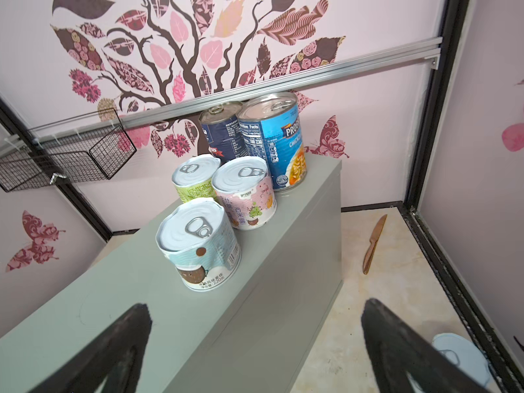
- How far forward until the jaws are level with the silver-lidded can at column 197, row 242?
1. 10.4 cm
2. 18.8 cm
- 1.
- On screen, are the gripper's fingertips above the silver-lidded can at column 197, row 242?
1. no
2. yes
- 1.
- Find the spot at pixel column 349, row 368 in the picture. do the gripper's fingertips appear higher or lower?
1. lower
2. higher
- 2.
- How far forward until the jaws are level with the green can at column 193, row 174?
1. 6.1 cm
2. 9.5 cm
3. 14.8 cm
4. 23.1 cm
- 4.
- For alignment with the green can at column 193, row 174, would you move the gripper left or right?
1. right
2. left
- 2.
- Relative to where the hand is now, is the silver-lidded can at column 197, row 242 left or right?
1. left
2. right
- 1.
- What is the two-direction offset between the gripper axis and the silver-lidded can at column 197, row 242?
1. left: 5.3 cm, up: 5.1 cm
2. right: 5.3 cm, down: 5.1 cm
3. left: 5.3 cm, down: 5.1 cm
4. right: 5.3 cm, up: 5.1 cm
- 3.
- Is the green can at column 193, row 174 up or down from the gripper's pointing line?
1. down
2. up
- 1.
